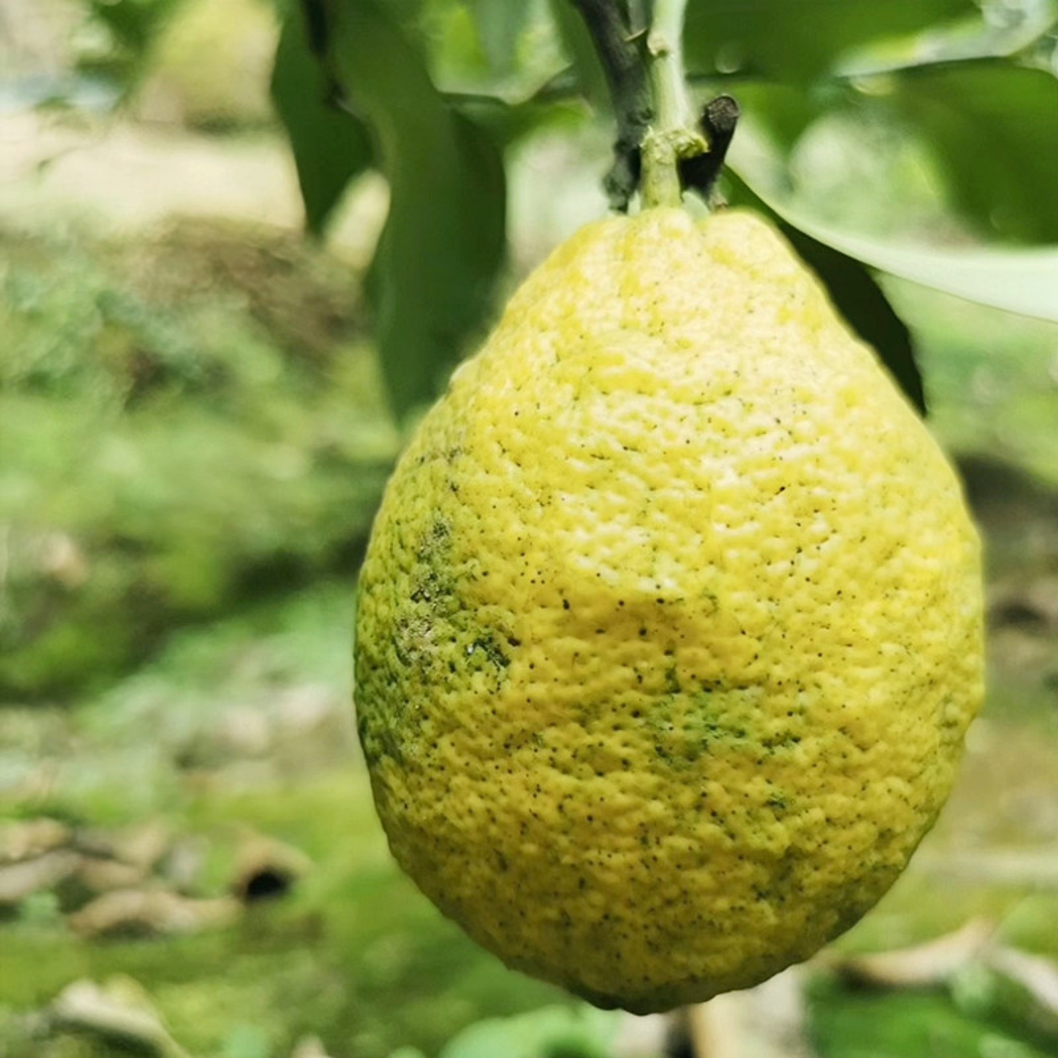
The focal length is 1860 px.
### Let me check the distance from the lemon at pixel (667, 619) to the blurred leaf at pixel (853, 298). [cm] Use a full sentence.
From the lemon at pixel (667, 619) to the blurred leaf at pixel (853, 298) it is 8.9 centimeters.

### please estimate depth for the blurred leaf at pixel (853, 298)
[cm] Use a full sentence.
The estimated depth of the blurred leaf at pixel (853, 298) from the camera is 28.1 centimeters.

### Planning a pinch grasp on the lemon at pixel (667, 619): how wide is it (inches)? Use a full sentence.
The lemon at pixel (667, 619) has a width of 3.7 inches.

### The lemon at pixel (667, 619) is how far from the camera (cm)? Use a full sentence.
Seen from the camera, the lemon at pixel (667, 619) lies at a depth of 21.3 centimeters.

